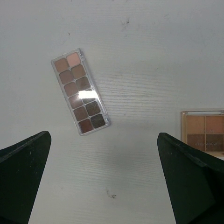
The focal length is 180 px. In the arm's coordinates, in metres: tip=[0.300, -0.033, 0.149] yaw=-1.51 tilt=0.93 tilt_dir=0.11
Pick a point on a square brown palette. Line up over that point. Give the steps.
Square brown palette: at (205, 133)
Where the gripper would land: (113, 129)
Gap right in the image ≈ 0.135 m
Gap up in the image ≈ -0.004 m
Image right, in the arm's axes = (cos(yaw), sin(yaw)) = (cos(-1.51), sin(-1.51)) = (0.061, -0.998)
Image up, in the arm's axes = (-sin(yaw), cos(yaw)) = (0.998, 0.061)
Move = gap right × image right + gap up × image up = 0.135 × (0.061, -0.998) + (-0.004) × (0.998, 0.061) = (0.004, -0.135) m
Goal = tip + move = (0.300, -0.033) + (0.004, -0.135) = (0.304, -0.168) m
Distance to move = √(0.004² + (-0.135)²) = 0.135 m
Lined up before the move (within 0.02 m)? 0.135 ≥ 0.02, so no
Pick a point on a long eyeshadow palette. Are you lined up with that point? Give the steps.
Long eyeshadow palette: at (81, 91)
Where the gripper would land: (113, 129)
Gap right in the image ≈ -0.052 m
Gap up in the image ≈ 0.058 m
Image right, in the arm's axes = (cos(yaw), sin(yaw)) = (cos(-1.51), sin(-1.51)) = (0.061, -0.998)
Image up, in the arm's axes = (-sin(yaw), cos(yaw)) = (0.998, 0.061)
Move = gap right × image right + gap up × image up = -0.052 × (0.061, -0.998) + 0.058 × (0.998, 0.061) = (0.055, 0.055) m
Goal = tip + move = (0.300, -0.033) + (0.055, 0.055) = (0.355, 0.022) m
Distance to move = √(0.055² + 0.055²) = 0.078 m
Lined up (within 0.02 m)? 0.078 ≥ 0.02, so no
